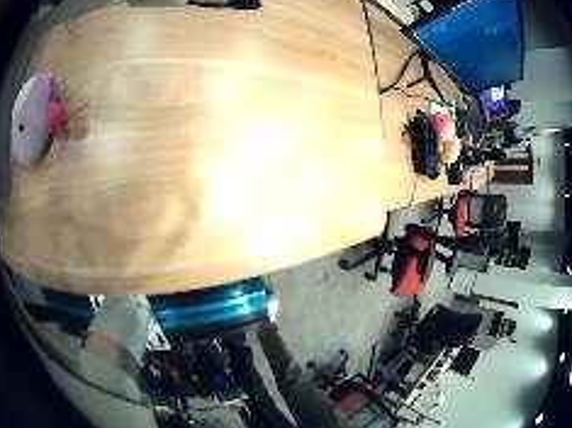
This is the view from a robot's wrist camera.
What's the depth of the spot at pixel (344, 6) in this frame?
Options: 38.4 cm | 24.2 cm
24.2 cm
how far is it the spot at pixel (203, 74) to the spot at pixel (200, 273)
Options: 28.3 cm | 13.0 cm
28.3 cm
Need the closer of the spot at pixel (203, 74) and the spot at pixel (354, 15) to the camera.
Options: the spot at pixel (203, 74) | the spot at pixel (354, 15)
the spot at pixel (203, 74)
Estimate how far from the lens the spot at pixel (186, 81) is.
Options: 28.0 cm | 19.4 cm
19.4 cm
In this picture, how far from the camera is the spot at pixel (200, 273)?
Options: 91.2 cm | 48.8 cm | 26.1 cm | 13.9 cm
26.1 cm
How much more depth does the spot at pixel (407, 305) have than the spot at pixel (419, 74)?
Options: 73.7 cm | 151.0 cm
151.0 cm
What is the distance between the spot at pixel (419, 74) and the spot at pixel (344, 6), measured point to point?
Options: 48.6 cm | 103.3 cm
48.6 cm
